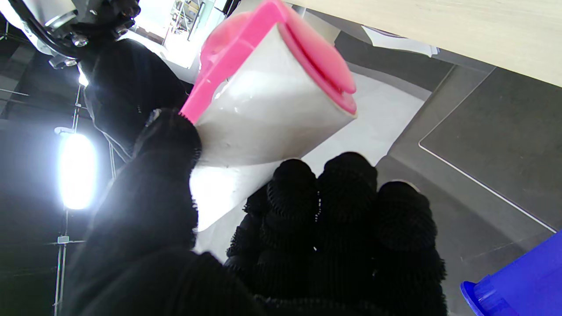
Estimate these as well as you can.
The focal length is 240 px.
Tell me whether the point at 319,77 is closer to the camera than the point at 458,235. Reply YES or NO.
YES

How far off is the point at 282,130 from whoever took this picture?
98 mm

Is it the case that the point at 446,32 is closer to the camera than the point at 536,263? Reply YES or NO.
NO

